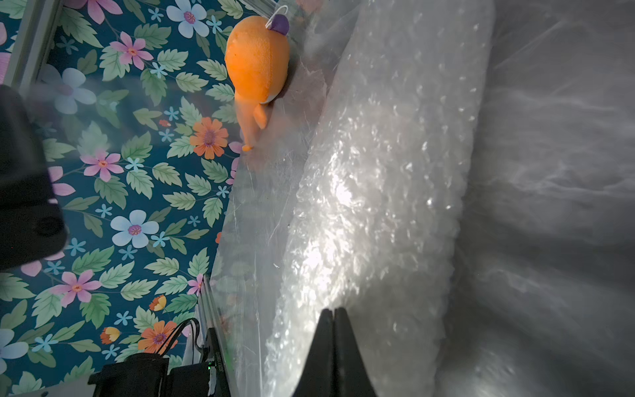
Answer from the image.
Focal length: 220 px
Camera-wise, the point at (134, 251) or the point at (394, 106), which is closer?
the point at (394, 106)

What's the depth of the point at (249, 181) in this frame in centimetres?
approximately 46.1 centimetres

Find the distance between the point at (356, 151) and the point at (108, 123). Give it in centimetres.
approximately 63.4 centimetres

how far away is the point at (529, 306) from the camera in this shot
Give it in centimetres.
approximately 9.4 centimetres

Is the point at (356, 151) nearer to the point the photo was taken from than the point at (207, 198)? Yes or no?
yes

